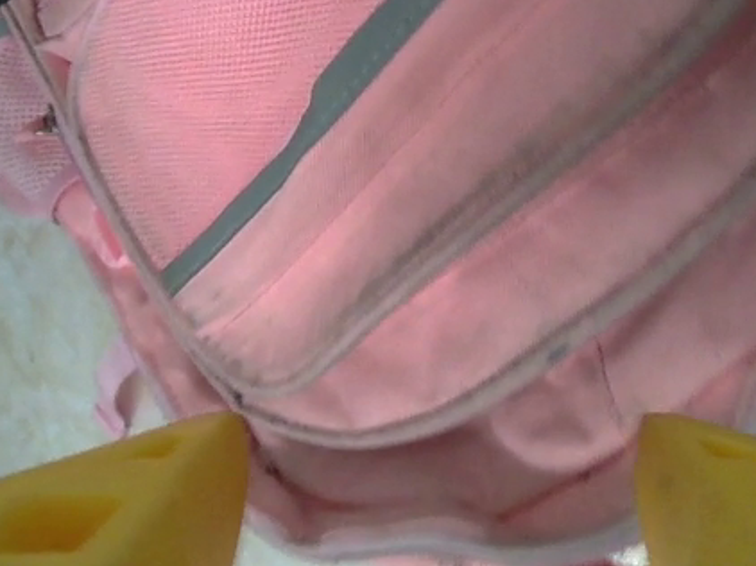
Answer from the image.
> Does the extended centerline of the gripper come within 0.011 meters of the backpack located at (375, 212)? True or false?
false
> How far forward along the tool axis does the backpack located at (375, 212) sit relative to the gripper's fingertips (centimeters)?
9.4
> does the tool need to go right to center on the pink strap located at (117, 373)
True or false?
false
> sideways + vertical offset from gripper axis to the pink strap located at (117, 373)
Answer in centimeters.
left: 15.9, down: 16.4
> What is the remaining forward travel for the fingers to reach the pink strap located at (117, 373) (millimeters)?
204
